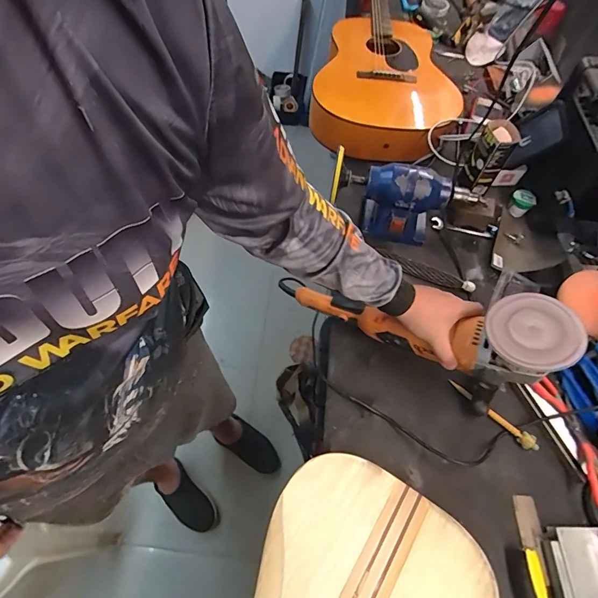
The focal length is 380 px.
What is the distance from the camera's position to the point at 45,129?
0.579 ft

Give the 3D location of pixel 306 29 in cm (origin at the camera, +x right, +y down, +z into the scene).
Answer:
(3.9, -134.6, 190.8)

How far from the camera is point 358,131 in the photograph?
928mm

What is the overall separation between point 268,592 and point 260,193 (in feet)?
1.71

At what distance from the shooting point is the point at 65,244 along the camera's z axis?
0.678ft

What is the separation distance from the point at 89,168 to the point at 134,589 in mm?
1383

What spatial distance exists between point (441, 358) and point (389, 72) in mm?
789

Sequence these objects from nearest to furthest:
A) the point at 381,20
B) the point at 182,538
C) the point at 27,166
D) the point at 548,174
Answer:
the point at 27,166 < the point at 548,174 < the point at 381,20 < the point at 182,538

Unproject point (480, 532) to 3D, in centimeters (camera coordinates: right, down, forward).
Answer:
(27.4, 35.2, 57.6)

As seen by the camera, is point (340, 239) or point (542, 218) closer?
point (340, 239)

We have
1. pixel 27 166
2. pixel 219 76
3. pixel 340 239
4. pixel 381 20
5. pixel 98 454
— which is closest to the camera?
pixel 27 166

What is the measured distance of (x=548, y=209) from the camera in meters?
0.83

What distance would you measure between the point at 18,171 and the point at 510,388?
76.3 cm

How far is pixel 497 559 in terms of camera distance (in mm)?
563

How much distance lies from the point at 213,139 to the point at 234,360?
1.26m

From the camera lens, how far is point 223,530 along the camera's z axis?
1.21 meters

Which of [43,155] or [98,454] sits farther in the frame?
[98,454]

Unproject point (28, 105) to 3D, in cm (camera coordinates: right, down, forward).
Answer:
(-11.9, -8.5, 16.8)

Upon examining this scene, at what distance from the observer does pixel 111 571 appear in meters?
1.17

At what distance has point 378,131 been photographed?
0.92 metres

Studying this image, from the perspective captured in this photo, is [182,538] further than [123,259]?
Yes

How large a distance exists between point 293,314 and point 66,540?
97.0cm

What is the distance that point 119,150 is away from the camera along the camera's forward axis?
0.20m
